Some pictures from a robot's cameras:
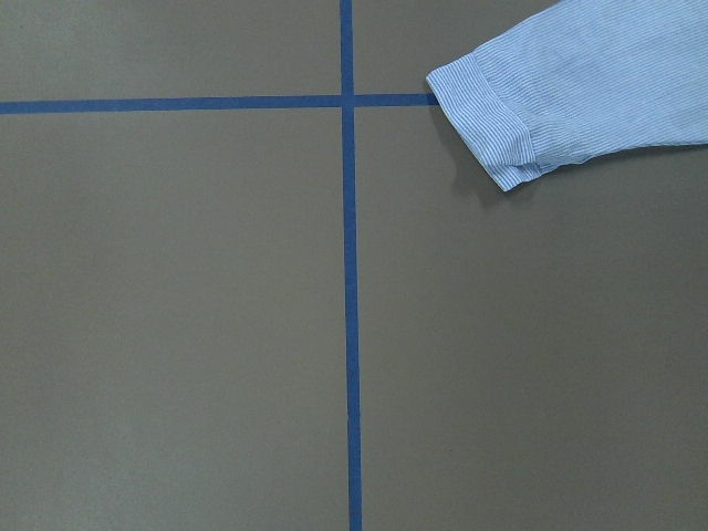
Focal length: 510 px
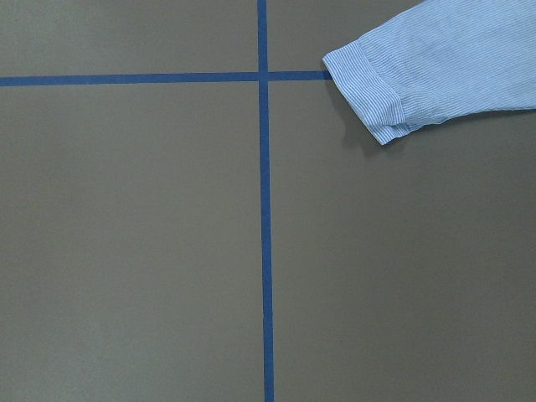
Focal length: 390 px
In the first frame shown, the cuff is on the right.
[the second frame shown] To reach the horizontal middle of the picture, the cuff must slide left.
